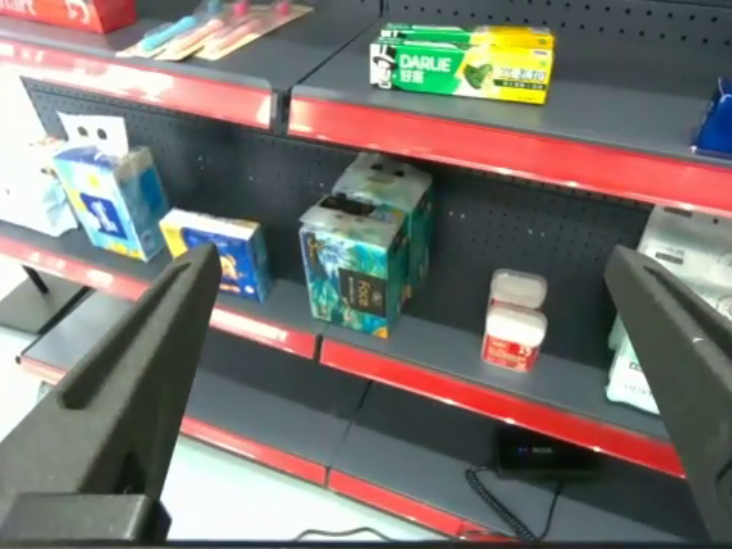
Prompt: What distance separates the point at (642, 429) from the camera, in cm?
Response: 65.7 cm

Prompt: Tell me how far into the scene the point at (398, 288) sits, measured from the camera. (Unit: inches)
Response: 29.6 in

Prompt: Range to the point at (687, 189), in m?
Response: 0.429 m

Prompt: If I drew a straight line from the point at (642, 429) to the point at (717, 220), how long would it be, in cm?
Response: 31.9 cm

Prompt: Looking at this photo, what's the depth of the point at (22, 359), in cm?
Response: 110.6 cm

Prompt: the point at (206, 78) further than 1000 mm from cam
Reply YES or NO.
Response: NO

